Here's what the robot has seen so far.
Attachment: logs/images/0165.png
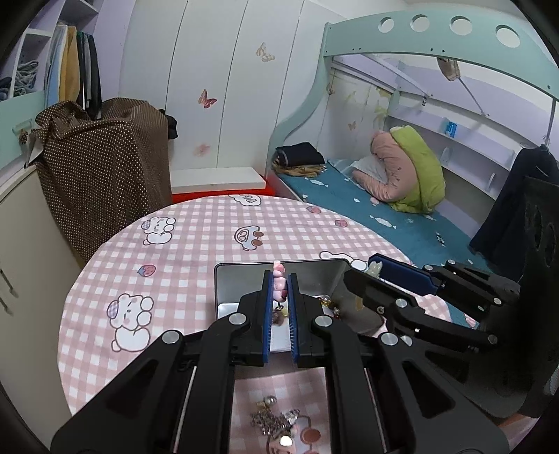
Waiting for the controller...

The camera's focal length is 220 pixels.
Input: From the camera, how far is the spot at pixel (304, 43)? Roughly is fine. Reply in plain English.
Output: Close to 1129 millimeters.
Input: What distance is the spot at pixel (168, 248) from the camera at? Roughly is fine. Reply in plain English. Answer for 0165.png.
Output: About 290 millimeters from the camera.
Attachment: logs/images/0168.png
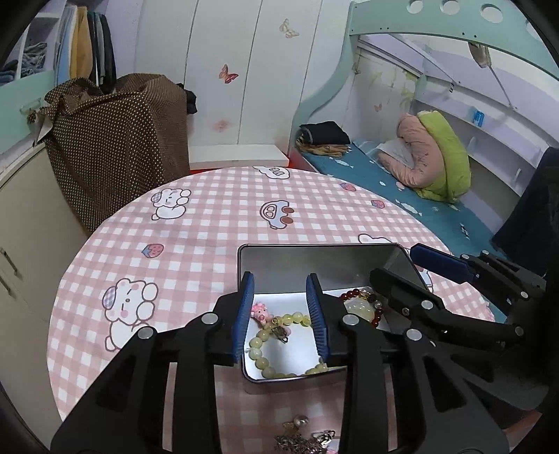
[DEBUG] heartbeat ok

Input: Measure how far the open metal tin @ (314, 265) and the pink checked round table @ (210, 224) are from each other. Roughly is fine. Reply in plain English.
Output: Around 150 millimeters, point to point.
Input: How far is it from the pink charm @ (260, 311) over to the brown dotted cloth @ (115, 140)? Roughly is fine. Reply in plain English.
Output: Somewhere around 681 millimeters.
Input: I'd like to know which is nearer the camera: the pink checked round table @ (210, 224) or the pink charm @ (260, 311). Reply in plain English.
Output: Should be the pink charm.
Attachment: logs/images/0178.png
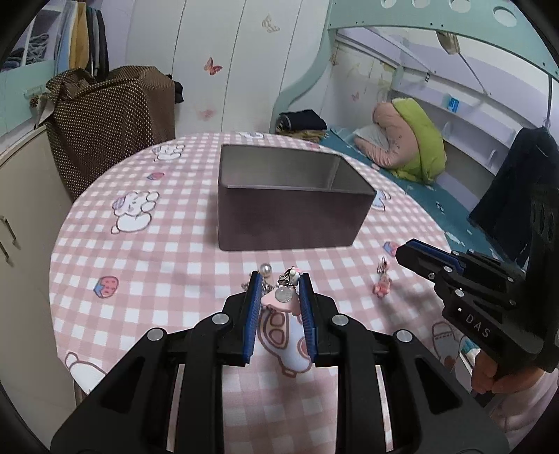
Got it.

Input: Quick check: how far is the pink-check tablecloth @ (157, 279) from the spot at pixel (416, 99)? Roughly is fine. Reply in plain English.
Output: Roughly 2114 millimeters.
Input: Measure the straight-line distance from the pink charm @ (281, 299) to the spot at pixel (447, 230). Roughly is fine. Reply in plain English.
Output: It comes to 1172 millimeters.
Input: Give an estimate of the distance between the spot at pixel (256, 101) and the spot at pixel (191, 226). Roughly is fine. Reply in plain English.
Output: Just about 1478 millimeters.
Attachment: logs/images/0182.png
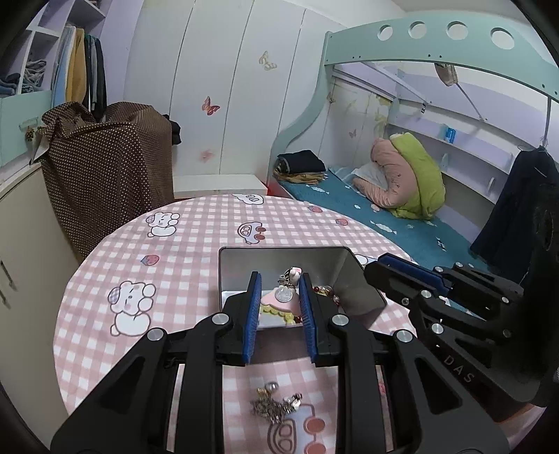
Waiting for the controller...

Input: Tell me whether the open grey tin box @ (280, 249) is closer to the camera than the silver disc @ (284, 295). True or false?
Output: False.
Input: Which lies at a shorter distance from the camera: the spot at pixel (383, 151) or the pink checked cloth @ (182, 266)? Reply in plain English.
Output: The pink checked cloth @ (182, 266) is closest.
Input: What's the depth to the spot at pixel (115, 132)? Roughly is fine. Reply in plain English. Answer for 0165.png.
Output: 488 millimeters.
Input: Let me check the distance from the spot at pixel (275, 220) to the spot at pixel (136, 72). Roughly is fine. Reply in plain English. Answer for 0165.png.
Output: Estimated: 1360 millimeters.
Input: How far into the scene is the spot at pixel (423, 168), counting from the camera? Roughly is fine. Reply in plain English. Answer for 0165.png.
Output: Close to 1177 millimeters.
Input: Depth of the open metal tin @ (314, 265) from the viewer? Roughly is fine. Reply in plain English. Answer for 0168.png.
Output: Somewhere near 173 millimeters.
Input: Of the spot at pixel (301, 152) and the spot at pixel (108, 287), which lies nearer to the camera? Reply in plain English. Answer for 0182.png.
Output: The spot at pixel (108, 287) is closer to the camera.
